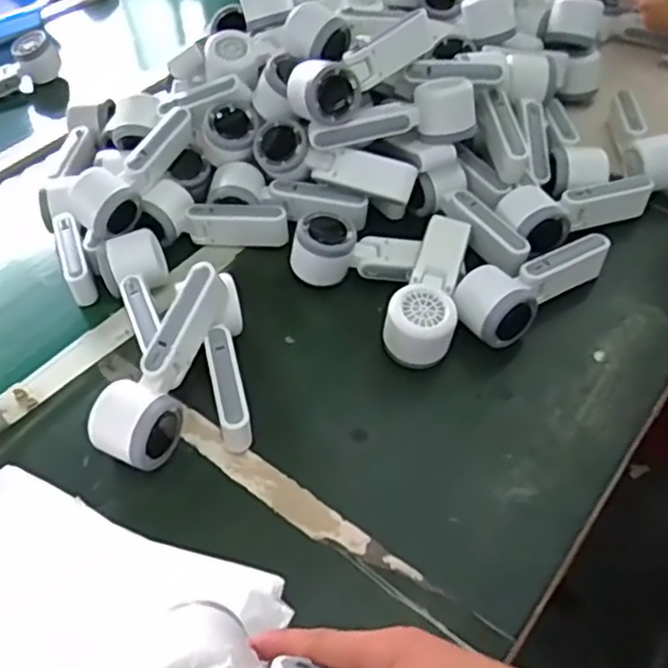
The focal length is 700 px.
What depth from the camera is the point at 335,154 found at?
71.1 cm

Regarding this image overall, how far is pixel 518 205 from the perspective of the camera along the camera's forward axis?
70.5cm

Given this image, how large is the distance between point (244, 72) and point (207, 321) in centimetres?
31.6

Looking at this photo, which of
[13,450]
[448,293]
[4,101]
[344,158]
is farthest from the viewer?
[4,101]

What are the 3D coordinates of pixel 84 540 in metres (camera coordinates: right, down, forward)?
(-0.168, 0.138, 0.471)

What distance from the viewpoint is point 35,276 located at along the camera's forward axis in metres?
0.736

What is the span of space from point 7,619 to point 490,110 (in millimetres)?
632

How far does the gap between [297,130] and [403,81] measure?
12.4 cm

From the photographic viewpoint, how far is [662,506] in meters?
1.415

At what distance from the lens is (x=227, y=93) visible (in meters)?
0.718

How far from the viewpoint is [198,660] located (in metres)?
0.332

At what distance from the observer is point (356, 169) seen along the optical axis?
709mm

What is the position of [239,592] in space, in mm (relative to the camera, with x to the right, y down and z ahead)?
(-61, 164, 452)

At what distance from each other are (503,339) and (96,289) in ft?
1.282

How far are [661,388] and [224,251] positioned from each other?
0.434m

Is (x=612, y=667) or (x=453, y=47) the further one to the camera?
(x=612, y=667)

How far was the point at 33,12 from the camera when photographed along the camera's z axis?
3.673 ft

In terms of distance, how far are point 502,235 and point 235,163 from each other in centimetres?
28.0

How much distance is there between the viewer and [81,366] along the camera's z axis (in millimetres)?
627

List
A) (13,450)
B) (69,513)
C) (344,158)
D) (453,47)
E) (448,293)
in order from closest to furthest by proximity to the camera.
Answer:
(69,513) → (13,450) → (448,293) → (344,158) → (453,47)

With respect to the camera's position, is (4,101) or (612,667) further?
(612,667)

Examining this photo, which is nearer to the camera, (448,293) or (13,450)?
(13,450)

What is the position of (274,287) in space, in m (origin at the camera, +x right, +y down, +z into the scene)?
(-0.061, -0.047, 0.702)
